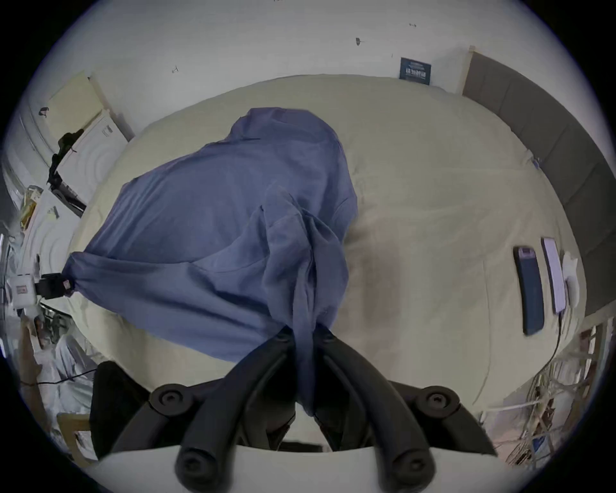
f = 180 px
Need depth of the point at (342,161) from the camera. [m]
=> 0.260 meters
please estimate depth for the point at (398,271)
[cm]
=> 18.9 centimeters
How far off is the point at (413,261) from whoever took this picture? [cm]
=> 19.1 centimeters
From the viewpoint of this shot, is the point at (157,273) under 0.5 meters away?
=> yes
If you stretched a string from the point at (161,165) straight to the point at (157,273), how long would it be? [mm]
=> 337 millimeters
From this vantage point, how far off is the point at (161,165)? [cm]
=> 35.2 centimeters
